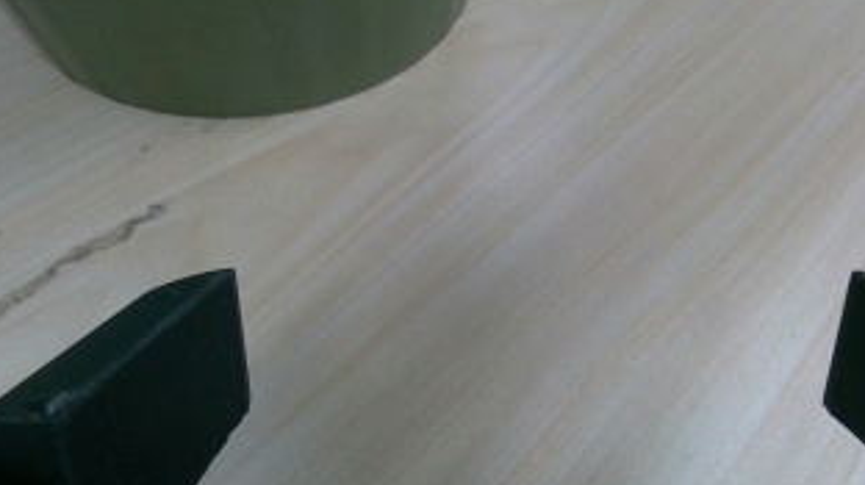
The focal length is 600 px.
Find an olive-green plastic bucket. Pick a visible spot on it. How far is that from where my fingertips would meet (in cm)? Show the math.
Where the fingertips would meet: pixel (533, 289), depth: about 11.4 cm
Olive-green plastic bucket: pixel (223, 18), depth: about 15.7 cm
Ahead = object depth - fingertip depth = 15.7 - 11.4 = 4.3 cm
Right of the fingertips: about -7.8 cm
Down from the fingertips: about -6.8 cm
Total distance = sqrt(ahead^2 + right^2 + down^2) = sqrt(4.3^2 + (-7.8)^2 + (-6.8)^2) = 11.2 cm
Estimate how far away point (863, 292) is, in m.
0.081
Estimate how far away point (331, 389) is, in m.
0.149
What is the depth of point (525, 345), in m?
0.159
